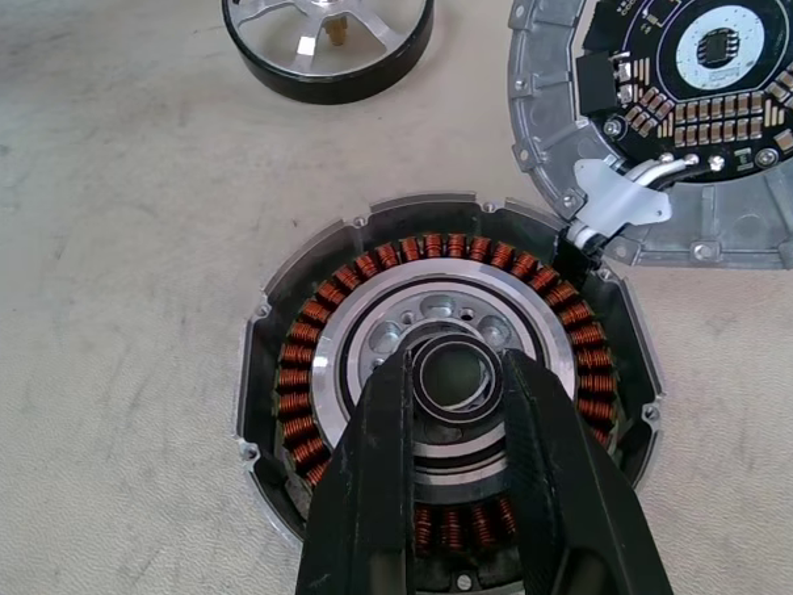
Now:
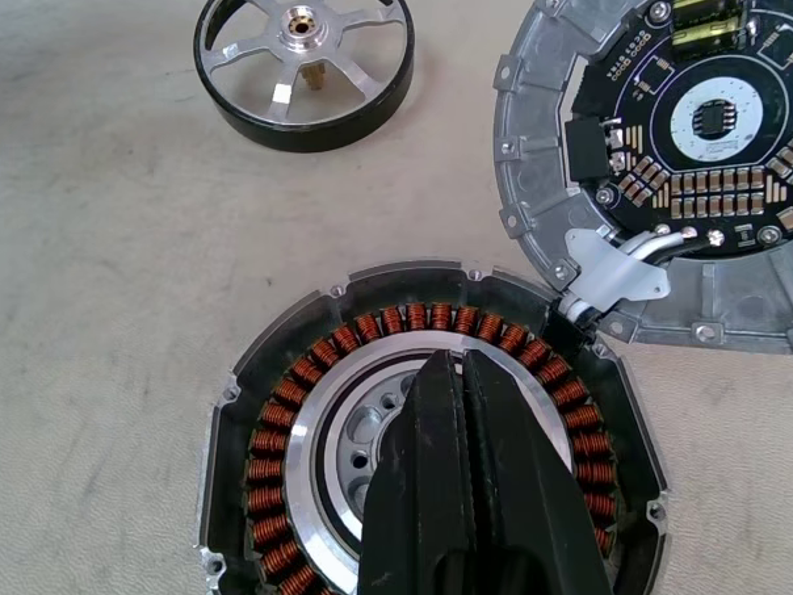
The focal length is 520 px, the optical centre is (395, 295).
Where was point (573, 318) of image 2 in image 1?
[580, 245]
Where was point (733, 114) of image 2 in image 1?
[735, 42]
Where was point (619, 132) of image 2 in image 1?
[627, 65]
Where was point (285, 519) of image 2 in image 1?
[312, 419]
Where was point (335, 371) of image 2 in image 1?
[356, 293]
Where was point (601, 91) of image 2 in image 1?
[611, 26]
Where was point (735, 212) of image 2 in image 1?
[735, 137]
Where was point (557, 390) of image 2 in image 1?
[563, 311]
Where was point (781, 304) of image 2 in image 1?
[775, 221]
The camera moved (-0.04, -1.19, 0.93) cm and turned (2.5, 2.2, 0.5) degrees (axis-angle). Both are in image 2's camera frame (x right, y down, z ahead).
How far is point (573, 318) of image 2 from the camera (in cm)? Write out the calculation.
Same point in image 1: (580, 245)
Lens distortion: small
Corrected for the turn = (580, 245) rotated by (-2.5, -2.2, -0.5) degrees = (557, 267)
Disparity in y = 267 − 318 = -51 px
Pixels from centre = 267 − 295 = -28 px
Depth = (focal length × move down − pixels from centre × move ahead) / disparity = (520 × (-1.19) − (-28) × 0.93) / (-51) = (-618.8 − (-26.04)) / (-51) = -592.76 / (-51) = 11.6 cm
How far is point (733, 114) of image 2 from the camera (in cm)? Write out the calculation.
Same point in image 1: (735, 42)
Lens distortion: too large to triangulate
Estimated depth ≈ 9.2 cm
